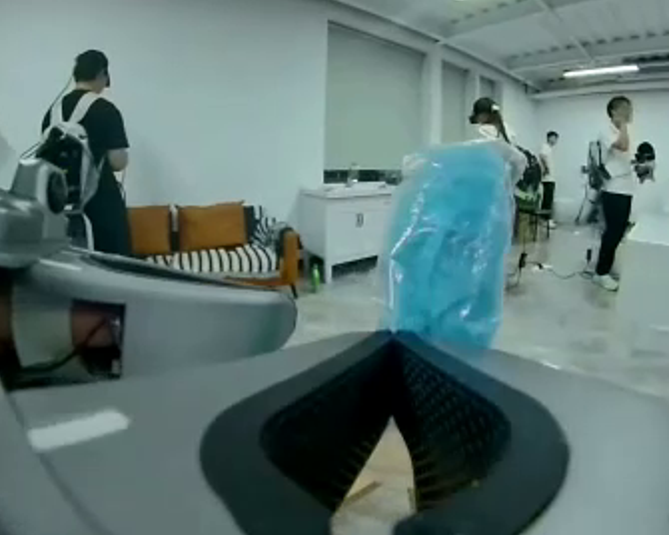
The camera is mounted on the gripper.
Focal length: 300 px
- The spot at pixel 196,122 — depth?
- 7.0 feet
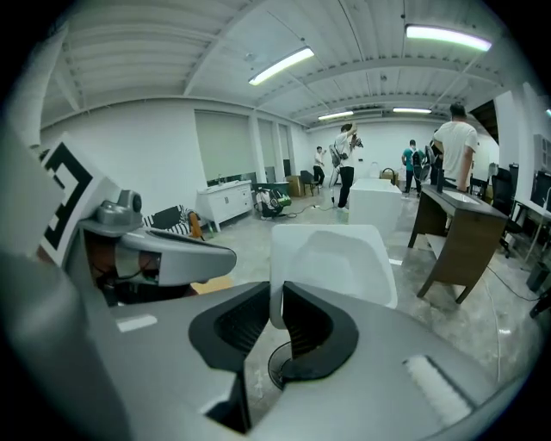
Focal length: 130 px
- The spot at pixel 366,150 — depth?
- 12.2 feet
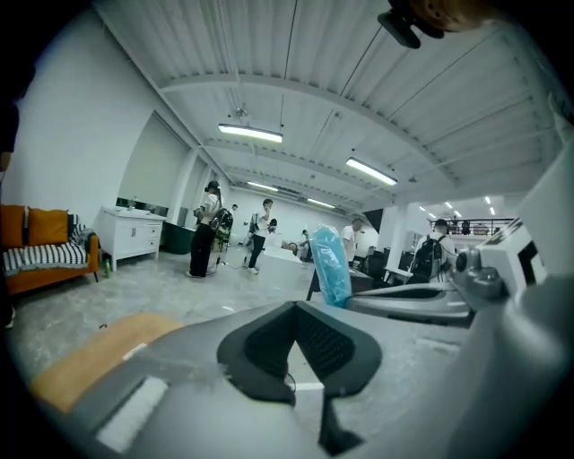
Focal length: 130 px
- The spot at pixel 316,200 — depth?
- 15.7 feet
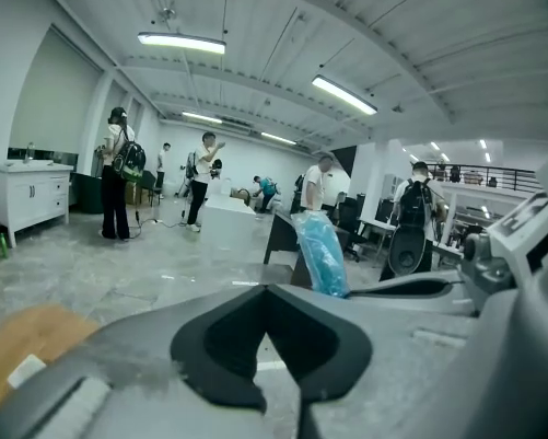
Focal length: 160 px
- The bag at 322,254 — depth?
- 0.5 feet
